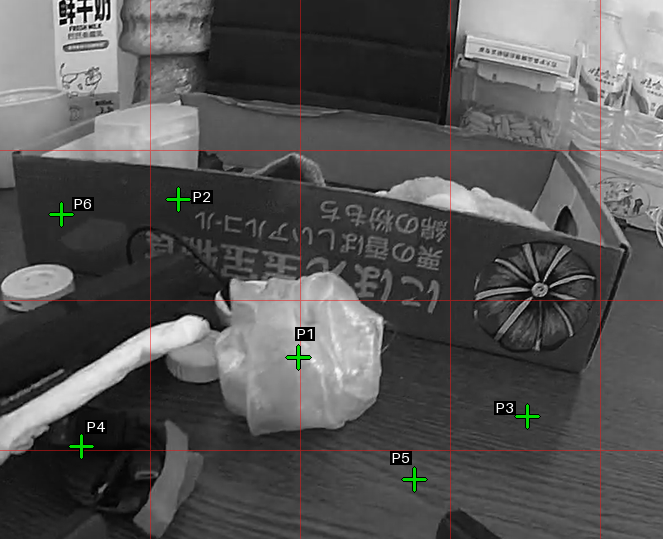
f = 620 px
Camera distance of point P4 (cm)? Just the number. 20.3
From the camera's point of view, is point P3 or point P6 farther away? point P6
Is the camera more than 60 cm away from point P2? no
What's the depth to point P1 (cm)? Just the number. 20.7
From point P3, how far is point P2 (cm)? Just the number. 19.6
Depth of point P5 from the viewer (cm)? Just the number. 21.5
